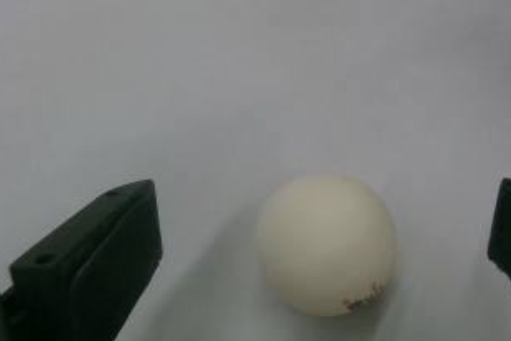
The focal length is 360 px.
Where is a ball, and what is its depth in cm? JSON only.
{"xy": [325, 244], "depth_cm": 8.7}
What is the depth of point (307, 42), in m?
0.204
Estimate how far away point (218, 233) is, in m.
0.126
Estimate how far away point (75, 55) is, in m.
0.180
